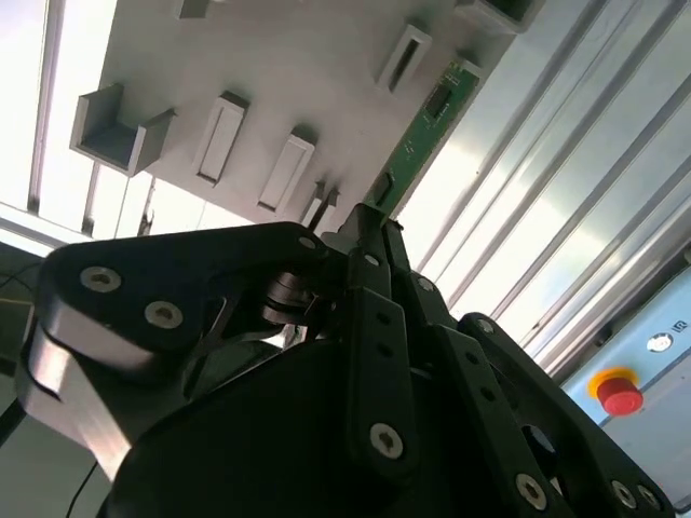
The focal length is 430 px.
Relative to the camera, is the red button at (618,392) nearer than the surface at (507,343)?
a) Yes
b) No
b

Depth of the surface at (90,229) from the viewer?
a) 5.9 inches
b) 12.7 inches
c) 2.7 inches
b

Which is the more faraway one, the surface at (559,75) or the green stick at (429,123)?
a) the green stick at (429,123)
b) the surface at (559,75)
b

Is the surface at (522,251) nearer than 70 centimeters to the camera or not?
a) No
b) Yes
b

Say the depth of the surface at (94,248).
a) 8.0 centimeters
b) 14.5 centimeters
a

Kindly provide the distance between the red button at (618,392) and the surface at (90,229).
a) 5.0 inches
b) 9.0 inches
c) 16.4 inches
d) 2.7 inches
c

